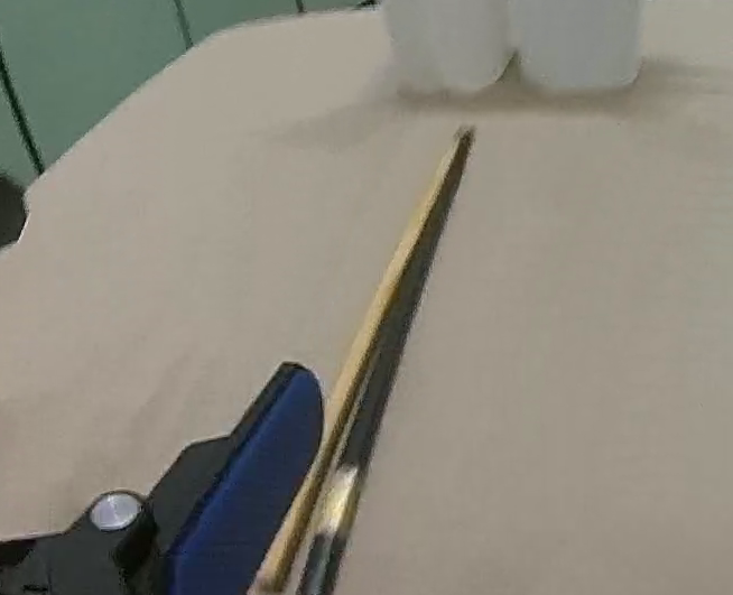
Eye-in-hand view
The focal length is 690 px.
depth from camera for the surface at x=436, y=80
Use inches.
14.6 in
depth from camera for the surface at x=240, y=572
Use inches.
3.6 in
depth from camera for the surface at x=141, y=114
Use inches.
18.0 in
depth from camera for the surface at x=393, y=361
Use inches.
8.7 in
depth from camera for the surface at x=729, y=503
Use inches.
5.9 in
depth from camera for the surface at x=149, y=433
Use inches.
8.9 in
